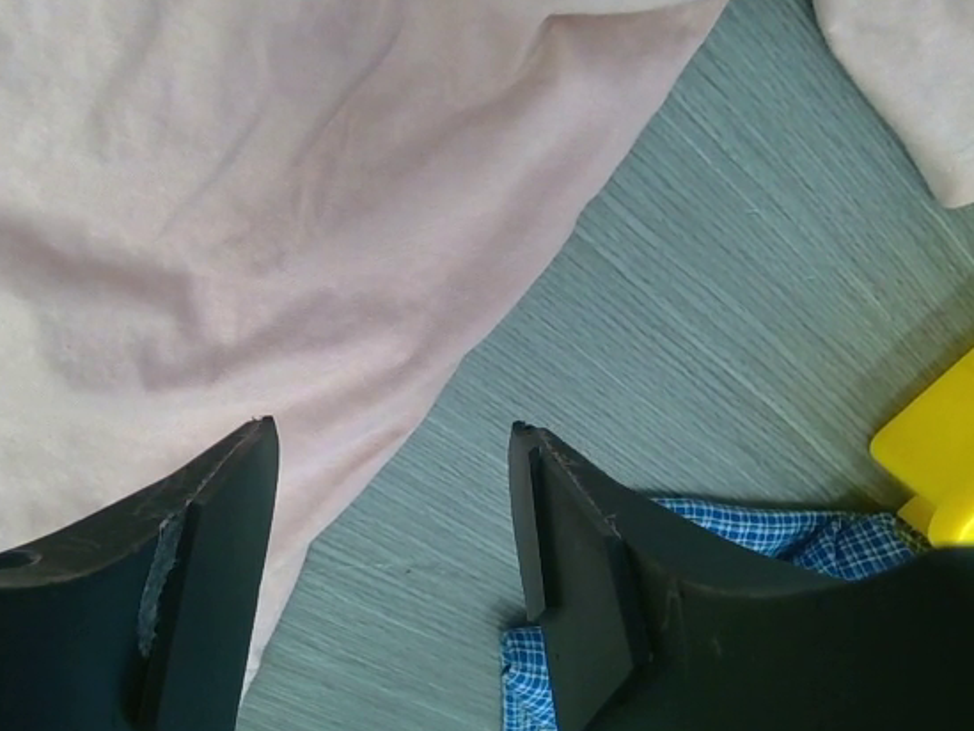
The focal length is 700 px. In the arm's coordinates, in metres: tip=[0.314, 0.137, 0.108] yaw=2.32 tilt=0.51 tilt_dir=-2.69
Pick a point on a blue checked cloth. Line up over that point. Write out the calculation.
Blue checked cloth: at (850, 547)
Going straight down, the gripper lands at: (356, 307)
Gap right in the image ~ 0.201 m
Gap up in the image ~ -0.108 m
Image right, in the arm's axes = (cos(yaw), sin(yaw)) = (cos(2.32), sin(2.32)) = (-0.681, 0.732)
Image up, in the arm's axes = (-sin(yaw), cos(yaw)) = (-0.732, -0.681)
Move = gap right * image right + gap up * image up = 0.201 * (-0.681, 0.732) + (-0.108) * (-0.732, -0.681) = (-0.058, 0.221) m
Goal = tip + move = (0.314, 0.137) + (-0.058, 0.221) = (0.256, 0.358) m
Length of the move = sqrt((-0.058)**2 + 0.221**2) = 0.228 m
Lined up already (within 0.02 m)? 0.228 >= 0.02, so no
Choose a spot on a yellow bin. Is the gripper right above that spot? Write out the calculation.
Yellow bin: at (925, 446)
Going straight down, the gripper lands at: (356, 307)
Gap right in the image ~ 0.221 m
Gap up in the image ~ -0.061 m
Image right, in the arm's axes = (cos(yaw), sin(yaw)) = (cos(2.32), sin(2.32)) = (-0.681, 0.732)
Image up, in the arm's axes = (-sin(yaw), cos(yaw)) = (-0.732, -0.681)
Move = gap right * image right + gap up * image up = 0.221 * (-0.681, 0.732) + (-0.061) * (-0.732, -0.681) = (-0.106, 0.203) m
Goal = tip + move = (0.314, 0.137) + (-0.106, 0.203) = (0.208, 0.340) m
Length of the move = sqrt((-0.106)**2 + 0.203**2) = 0.229 m
Lined up (within 0.02 m)? 0.229 >= 0.02, so no
